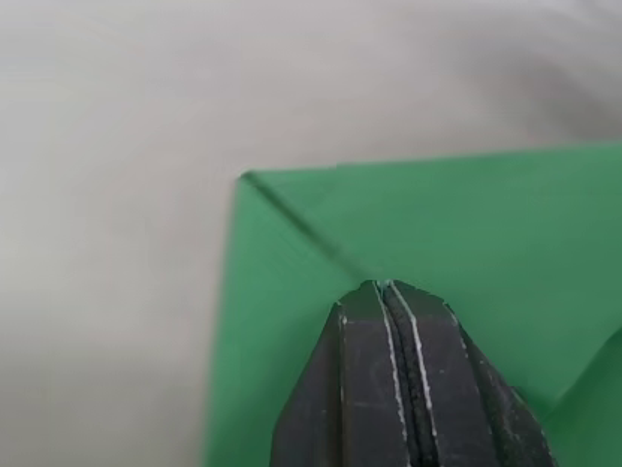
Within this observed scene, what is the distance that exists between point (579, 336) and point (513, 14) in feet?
0.46

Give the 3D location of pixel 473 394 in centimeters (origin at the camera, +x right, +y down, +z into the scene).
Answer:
(1.8, 1.8, 6.3)

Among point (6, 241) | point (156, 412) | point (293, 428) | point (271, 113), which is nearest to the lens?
point (293, 428)

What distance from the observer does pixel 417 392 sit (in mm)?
63

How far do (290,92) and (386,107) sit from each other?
0.084ft

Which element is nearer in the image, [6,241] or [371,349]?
[371,349]

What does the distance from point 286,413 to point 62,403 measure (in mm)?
53

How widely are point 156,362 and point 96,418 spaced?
0.043ft

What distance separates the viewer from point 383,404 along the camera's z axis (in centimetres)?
6.1

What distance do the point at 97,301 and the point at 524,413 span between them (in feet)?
0.26

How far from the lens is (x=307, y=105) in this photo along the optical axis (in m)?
0.15

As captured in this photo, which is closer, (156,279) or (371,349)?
(371,349)

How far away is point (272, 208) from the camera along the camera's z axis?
0.372 ft

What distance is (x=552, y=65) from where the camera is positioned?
0.597 ft

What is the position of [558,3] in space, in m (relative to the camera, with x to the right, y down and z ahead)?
(0.088, -0.081, 0.208)

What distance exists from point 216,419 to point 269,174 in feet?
0.18

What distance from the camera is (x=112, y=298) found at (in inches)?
4.40

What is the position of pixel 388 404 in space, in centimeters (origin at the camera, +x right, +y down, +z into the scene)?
(0.8, 1.8, 6.1)

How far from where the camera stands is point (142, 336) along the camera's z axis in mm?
107

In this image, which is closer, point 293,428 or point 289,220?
point 293,428

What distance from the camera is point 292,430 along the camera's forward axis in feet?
0.20

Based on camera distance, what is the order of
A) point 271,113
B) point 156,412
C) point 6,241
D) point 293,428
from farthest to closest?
point 271,113 → point 6,241 → point 156,412 → point 293,428

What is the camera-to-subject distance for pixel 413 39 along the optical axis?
0.18 m
